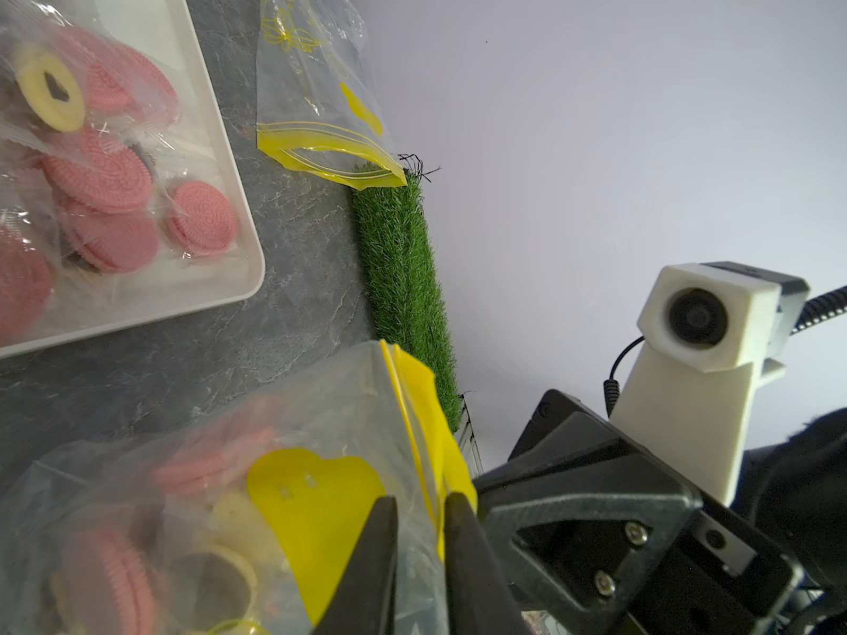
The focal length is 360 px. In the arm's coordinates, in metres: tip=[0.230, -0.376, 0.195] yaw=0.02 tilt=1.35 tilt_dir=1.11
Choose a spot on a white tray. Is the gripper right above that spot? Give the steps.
White tray: pixel (174, 287)
Going straight down, the gripper lands at: (65, 534)
Gap right in the image ≈ -0.005 m (measured parallel to the ground, though from here the point appears right of the landing spot)
Gap up in the image ≈ 0.120 m
Image right, in the arm's axes = (cos(yaw), sin(yaw)) = (cos(0.02), sin(0.02)) = (1.000, 0.020)
Image up, in the arm's axes = (-sin(yaw), cos(yaw)) = (-0.020, 1.000)
Move = gap right * image right + gap up * image up = -0.005 * (1.000, 0.020) + 0.120 * (-0.020, 1.000) = (-0.007, 0.120) m
New position = tip + move = (0.230, -0.376) + (-0.007, 0.120) = (0.223, -0.256) m
Distance to move = sqrt((-0.007)^2 + 0.120^2) = 0.120 m
Lined up (within 0.02 m)? 0.120 >= 0.02, so no
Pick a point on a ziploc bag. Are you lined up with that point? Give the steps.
Ziploc bag: pixel (322, 130)
Going straight down, the gripper lands at: (65, 534)
Gap right in the image ≈ 0.038 m
Gap up in the image ≈ 0.301 m
Image right, in the arm's axes = (cos(yaw), sin(yaw)) = (cos(0.02), sin(0.02)) = (1.000, 0.020)
Image up, in the arm's axes = (-sin(yaw), cos(yaw)) = (-0.020, 1.000)
Move = gap right * image right + gap up * image up = 0.038 * (1.000, 0.020) + 0.301 * (-0.020, 1.000) = (0.032, 0.302) m
New position = tip + move = (0.230, -0.376) + (0.032, 0.302) = (0.262, -0.074) m
Distance to move = sqrt(0.032^2 + 0.302^2) = 0.304 m
Lined up (within 0.02 m)? 0.304 >= 0.02, so no
